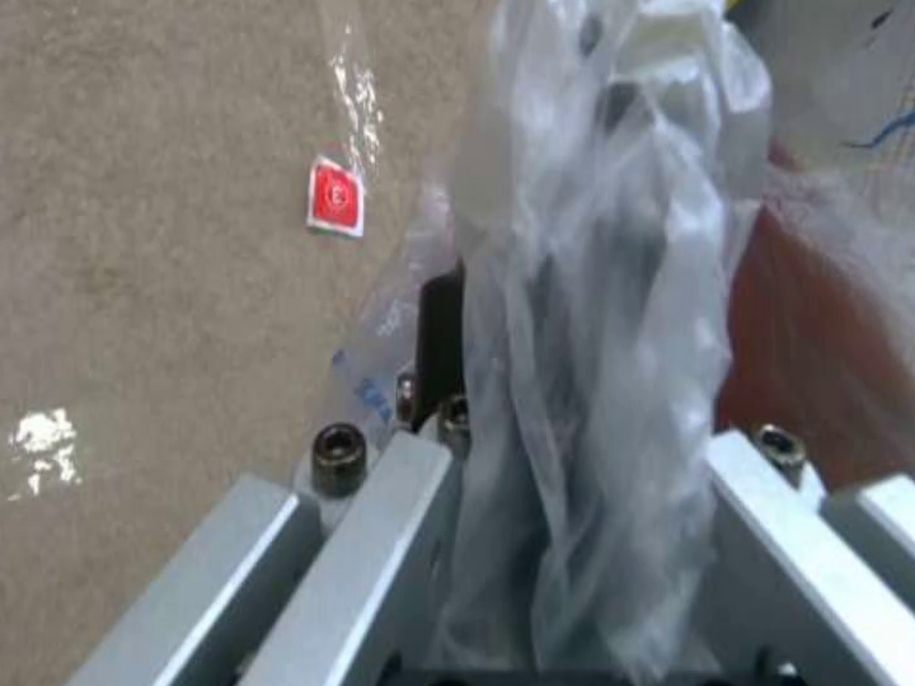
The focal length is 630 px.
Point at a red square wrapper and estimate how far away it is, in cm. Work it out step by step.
Location: (334, 195)
Edges: (309, 194), (364, 199)
Size in the image = sqrt((364 - 309)^2 + (199 - 194)^2) = 55 px
True size: about 4.6 cm
Depth = focal length * true size / size in the image = 630 * 4.6 / 55 = 52.7 cm
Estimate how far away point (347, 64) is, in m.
0.582
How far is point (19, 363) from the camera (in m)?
0.413
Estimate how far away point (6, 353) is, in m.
0.413
